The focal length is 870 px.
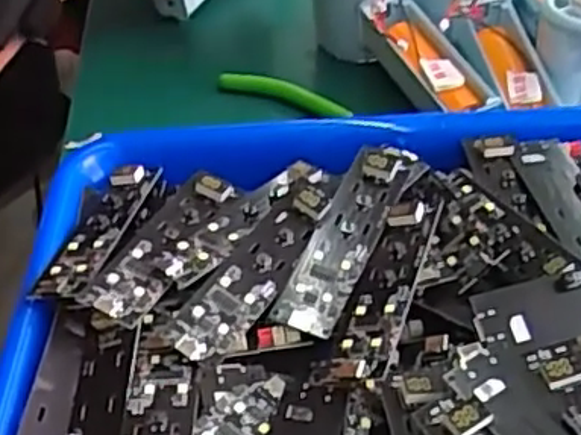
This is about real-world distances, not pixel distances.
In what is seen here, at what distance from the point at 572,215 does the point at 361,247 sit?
8.3 cm

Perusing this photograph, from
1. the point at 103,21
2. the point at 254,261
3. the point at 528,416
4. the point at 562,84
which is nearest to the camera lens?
the point at 528,416

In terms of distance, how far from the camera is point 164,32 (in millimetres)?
558

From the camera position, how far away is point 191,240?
0.338m

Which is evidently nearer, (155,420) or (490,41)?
(155,420)

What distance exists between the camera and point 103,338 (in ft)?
1.035

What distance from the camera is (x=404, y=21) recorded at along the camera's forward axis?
1.556ft

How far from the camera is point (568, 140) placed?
380 mm

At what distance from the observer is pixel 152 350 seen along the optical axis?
306 millimetres

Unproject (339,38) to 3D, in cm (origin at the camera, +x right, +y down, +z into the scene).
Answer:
(2.7, -10.1, 49.9)

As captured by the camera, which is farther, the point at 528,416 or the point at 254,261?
the point at 254,261

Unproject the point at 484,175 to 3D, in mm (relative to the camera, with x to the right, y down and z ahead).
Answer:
(82, -18, 369)

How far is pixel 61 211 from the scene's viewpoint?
35.9cm

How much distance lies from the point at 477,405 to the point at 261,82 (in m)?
0.271

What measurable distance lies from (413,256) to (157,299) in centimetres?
9.6

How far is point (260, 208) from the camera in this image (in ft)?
1.156

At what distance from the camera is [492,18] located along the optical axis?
472mm

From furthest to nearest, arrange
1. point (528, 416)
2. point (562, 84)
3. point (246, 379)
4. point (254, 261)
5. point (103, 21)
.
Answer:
point (103, 21) > point (562, 84) > point (254, 261) > point (246, 379) > point (528, 416)

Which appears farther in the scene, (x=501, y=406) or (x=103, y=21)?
(x=103, y=21)

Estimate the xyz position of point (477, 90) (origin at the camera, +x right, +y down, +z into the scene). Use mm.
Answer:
(92, -62, 432)

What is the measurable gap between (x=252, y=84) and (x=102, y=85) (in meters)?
0.149

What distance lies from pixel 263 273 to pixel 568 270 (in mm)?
109

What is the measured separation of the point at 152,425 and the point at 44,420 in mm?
41
